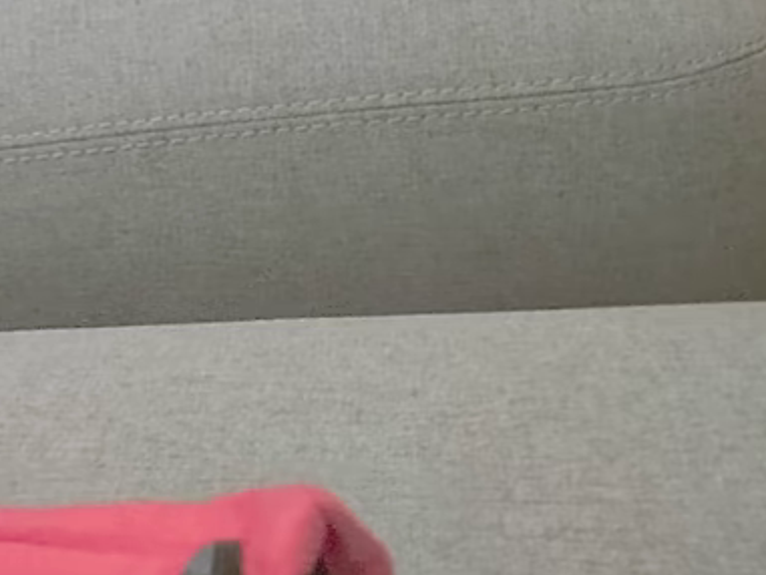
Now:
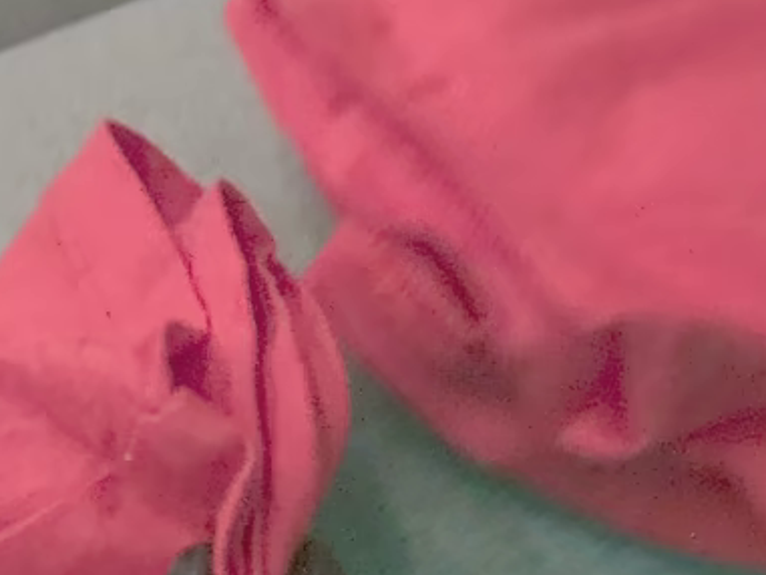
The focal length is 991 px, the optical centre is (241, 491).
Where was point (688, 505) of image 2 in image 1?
out of view
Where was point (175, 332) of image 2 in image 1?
out of view
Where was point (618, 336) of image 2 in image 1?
out of view
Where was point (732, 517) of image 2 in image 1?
out of view
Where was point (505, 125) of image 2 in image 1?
out of view
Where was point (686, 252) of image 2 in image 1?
out of view
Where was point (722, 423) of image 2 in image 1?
out of view
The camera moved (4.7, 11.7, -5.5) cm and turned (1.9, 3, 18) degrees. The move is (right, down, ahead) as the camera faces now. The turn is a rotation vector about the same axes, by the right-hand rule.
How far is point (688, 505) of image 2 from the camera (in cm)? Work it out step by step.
Match in image 1: out of view, so can't triangulate
Depth by eye ≈ 12.0 cm
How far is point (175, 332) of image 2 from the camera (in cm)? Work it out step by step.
Match in image 1: out of view, so can't triangulate
Depth by eye ≈ 13.0 cm
